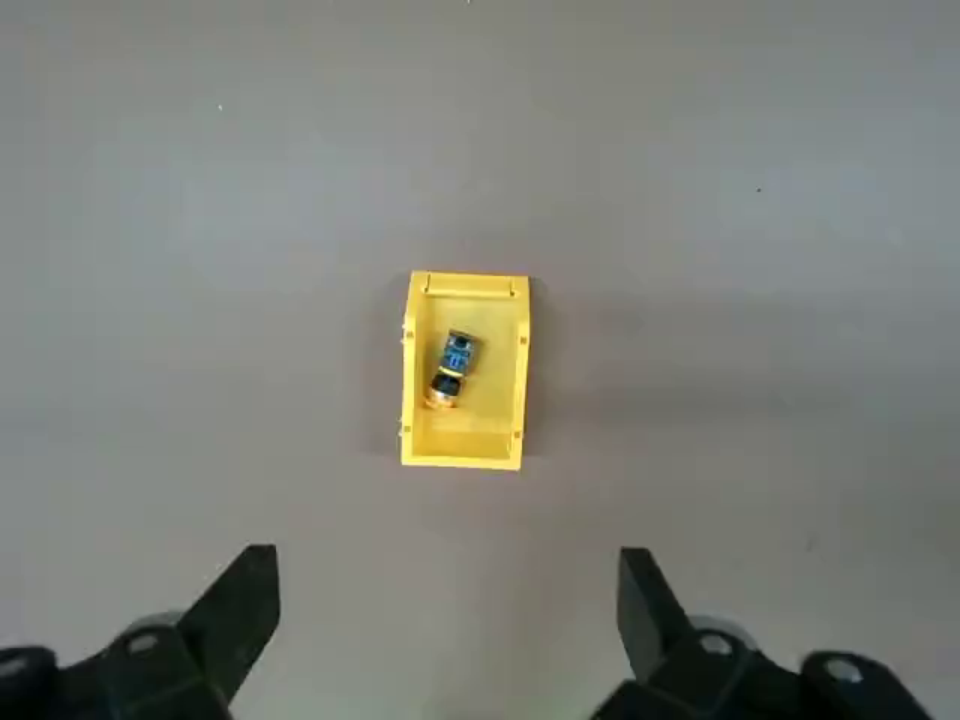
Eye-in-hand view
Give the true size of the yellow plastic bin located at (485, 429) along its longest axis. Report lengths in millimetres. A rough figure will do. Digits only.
183
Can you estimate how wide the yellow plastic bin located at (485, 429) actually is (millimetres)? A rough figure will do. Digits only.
113
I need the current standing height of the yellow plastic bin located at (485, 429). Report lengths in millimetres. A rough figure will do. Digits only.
74
